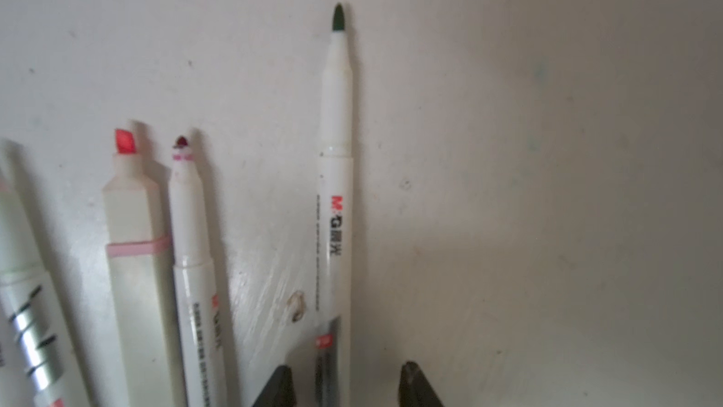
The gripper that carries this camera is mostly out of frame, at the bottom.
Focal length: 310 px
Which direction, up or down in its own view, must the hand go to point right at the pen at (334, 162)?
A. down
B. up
B
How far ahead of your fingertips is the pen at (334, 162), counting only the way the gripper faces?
2.1 centimeters
